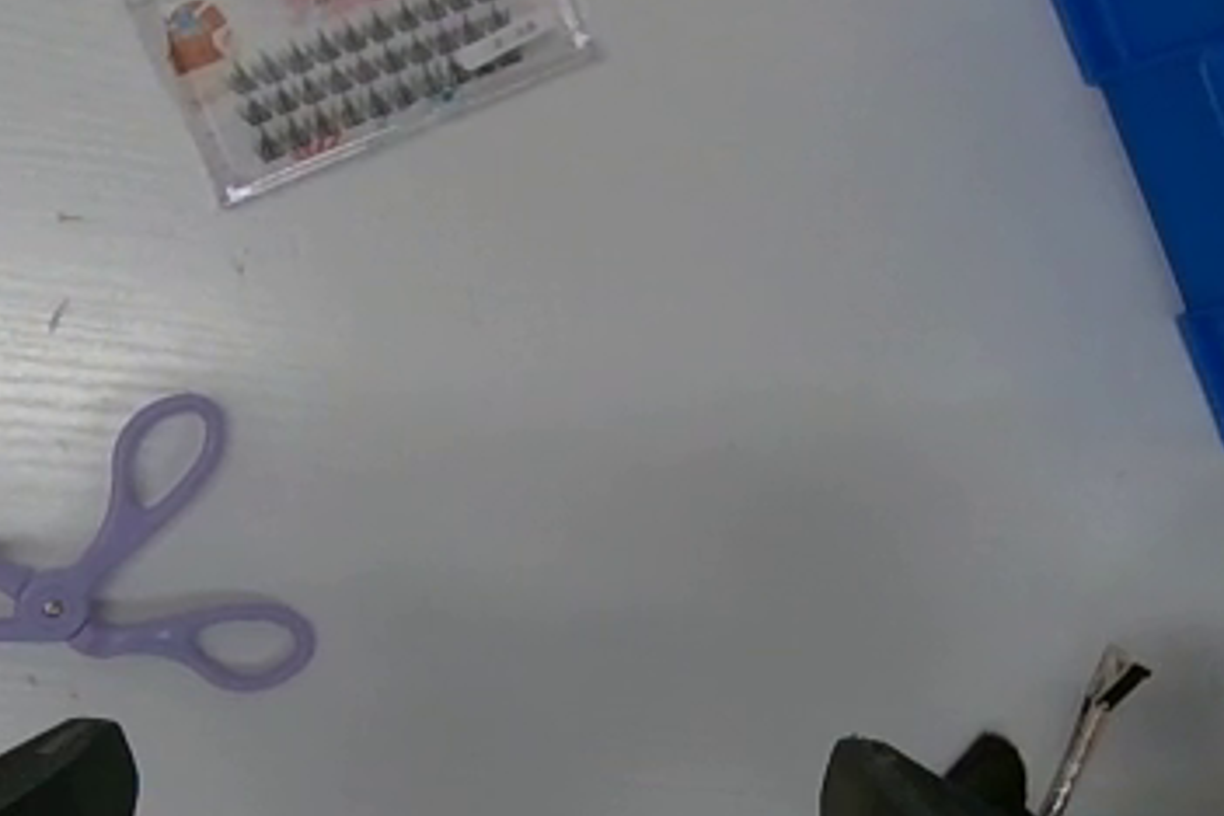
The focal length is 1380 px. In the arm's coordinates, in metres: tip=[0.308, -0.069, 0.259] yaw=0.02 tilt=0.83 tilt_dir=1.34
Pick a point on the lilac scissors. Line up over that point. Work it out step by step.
Lilac scissors: pixel (61, 601)
Going straight down, the gripper lands at: (280, 595)
Error right in the image ≈ -0.059 m
Error up in the image ≈ -0.001 m
Image right, in the arm's axes = (cos(yaw), sin(yaw)) = (cos(0.02), sin(0.02)) = (1.000, 0.020)
Image up, in the arm's axes = (-sin(yaw), cos(yaw)) = (-0.020, 1.000)
Move = error right × image right + error up × image up = -0.059 × (1.000, 0.020) + (-0.001) × (-0.020, 1.000) = (-0.059, -0.002) m
New position = tip + move = (0.308, -0.069) + (-0.059, -0.002) = (0.249, -0.071) m
Distance to move = √((-0.059)² + (-0.002)²) = 0.059 m
Lined up already (within 0.02 m)? 0.059 ≥ 0.02, so no
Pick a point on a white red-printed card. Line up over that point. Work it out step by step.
White red-printed card: pixel (360, 54)
Going straight down, the gripper lands at: (280, 595)
Error right in the image ≈ 0.022 m
Error up in the image ≈ 0.150 m
Image right, in the arm's axes = (cos(yaw), sin(yaw)) = (cos(0.02), sin(0.02)) = (1.000, 0.020)
Image up, in the arm's axes = (-sin(yaw), cos(yaw)) = (-0.020, 1.000)
Move = error right × image right + error up × image up = 0.022 × (1.000, 0.020) + 0.150 × (-0.020, 1.000) = (0.019, 0.150) m
New position = tip + move = (0.308, -0.069) + (0.019, 0.150) = (0.327, 0.081) m
Distance to move = √(0.019² + 0.150²) = 0.151 m
Lined up already (within 0.02 m)? 0.151 ≥ 0.02, so no
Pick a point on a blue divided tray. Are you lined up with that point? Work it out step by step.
Blue divided tray: pixel (1222, 141)
Going straight down, the gripper lands at: (280, 595)
Error right in the image ≈ 0.261 m
Error up in the image ≈ 0.130 m
Image right, in the arm's axes = (cos(yaw), sin(yaw)) = (cos(0.02), sin(0.02)) = (1.000, 0.020)
Image up, in the arm's axes = (-sin(yaw), cos(yaw)) = (-0.020, 1.000)
Move = error right × image right + error up × image up = 0.261 × (1.000, 0.020) + 0.130 × (-0.020, 1.000) = (0.258, 0.135) m
New position = tip + move = (0.308, -0.069) + (0.258, 0.135) = (0.566, 0.066) m
Distance to move = √(0.258² + 0.135²) = 0.291 m
Lined up (within 0.02 m)? 0.291 ≥ 0.02, so no
